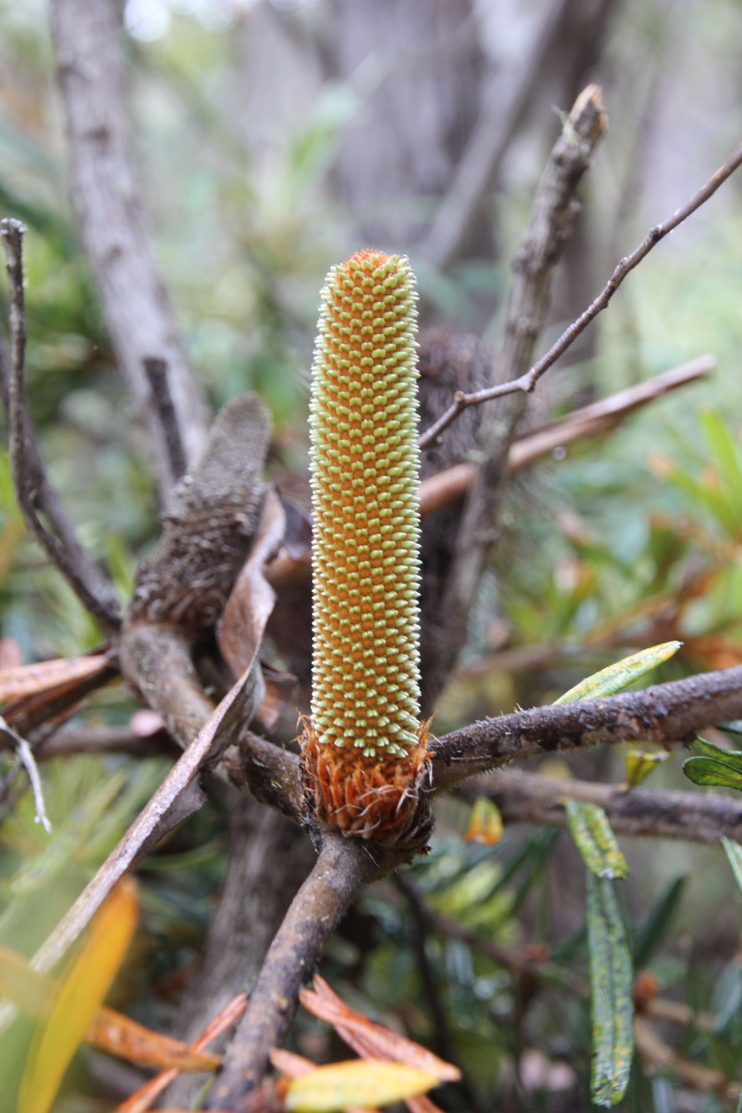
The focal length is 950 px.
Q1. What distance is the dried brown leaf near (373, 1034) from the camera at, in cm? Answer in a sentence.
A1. The camera is 21.0 centimeters from the dried brown leaf near (373, 1034).

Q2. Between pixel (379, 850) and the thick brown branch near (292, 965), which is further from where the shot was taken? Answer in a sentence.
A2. That's pixel (379, 850).

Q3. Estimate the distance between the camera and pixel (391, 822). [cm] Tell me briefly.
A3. Estimated at 24.2 centimeters.

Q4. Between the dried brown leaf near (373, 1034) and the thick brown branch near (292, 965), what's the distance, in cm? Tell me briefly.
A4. Approximately 2.4 centimeters.

